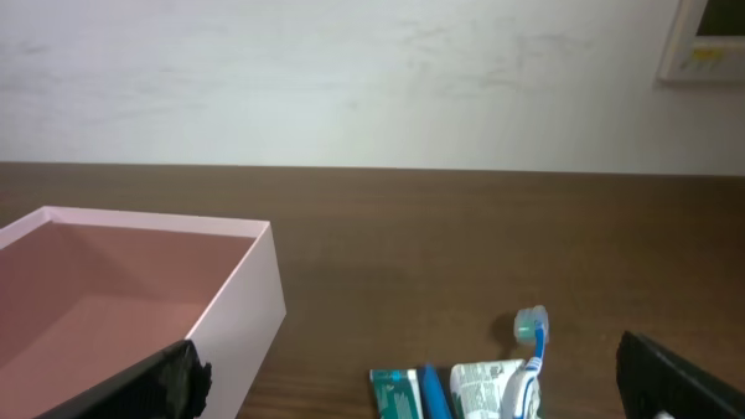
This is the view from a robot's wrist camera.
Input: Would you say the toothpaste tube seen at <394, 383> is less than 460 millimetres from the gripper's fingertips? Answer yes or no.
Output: Yes.
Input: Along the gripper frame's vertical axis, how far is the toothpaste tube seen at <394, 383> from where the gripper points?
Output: Down by 149 millimetres.
